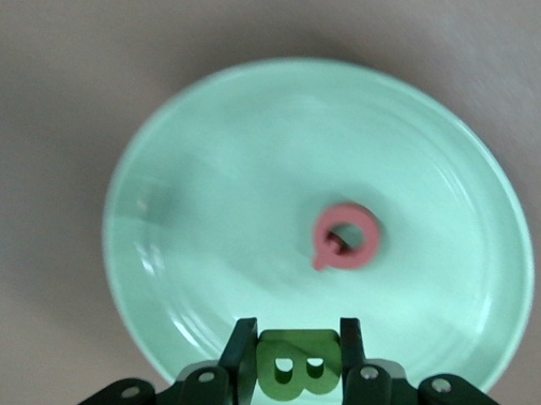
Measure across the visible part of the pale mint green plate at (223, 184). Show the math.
Actual size ≈ 18.6 cm
Edges: (105, 215), (526, 228)
Size in pixels = √((526 − 105)² + (228 − 215)²) = 421 px
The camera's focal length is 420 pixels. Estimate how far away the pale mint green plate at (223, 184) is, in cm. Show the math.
Distance from the camera = focal length × actual size ÷ size in pixels = 420 × 18.6 ÷ 421 = 18.6 cm
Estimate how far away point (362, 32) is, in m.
0.179
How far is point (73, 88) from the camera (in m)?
0.206
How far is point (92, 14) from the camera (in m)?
0.194
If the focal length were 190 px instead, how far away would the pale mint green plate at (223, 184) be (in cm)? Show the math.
Distance from the camera = focal length × actual size ÷ size in pixels = 190 × 18.6 ÷ 421 = 8.4 cm
